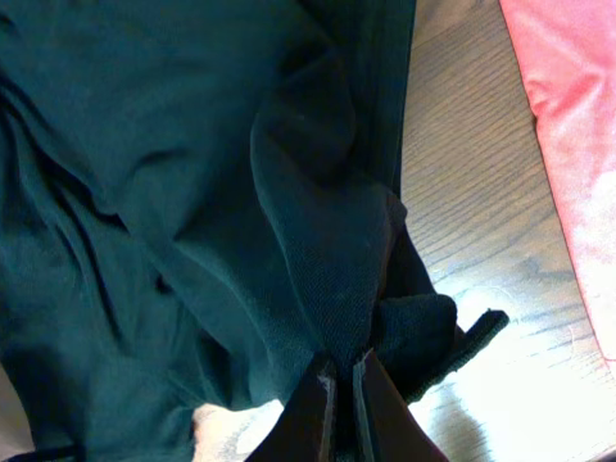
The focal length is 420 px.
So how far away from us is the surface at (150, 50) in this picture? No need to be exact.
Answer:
roughly 12 in
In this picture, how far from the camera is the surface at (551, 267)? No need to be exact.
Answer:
roughly 12 in
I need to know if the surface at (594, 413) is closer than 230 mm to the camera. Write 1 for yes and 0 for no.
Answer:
0
